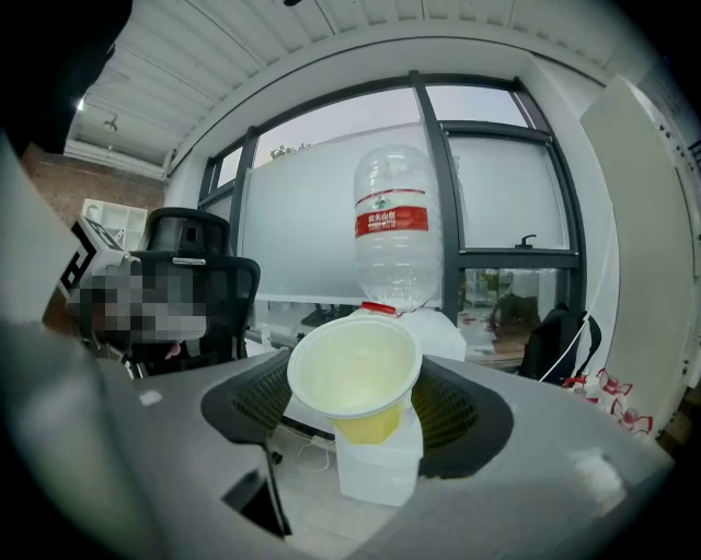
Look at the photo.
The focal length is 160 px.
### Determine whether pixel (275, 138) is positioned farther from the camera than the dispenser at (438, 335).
Yes.

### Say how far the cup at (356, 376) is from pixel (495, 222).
Roughly 102.9 cm.

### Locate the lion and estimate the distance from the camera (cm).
Lion not visible.

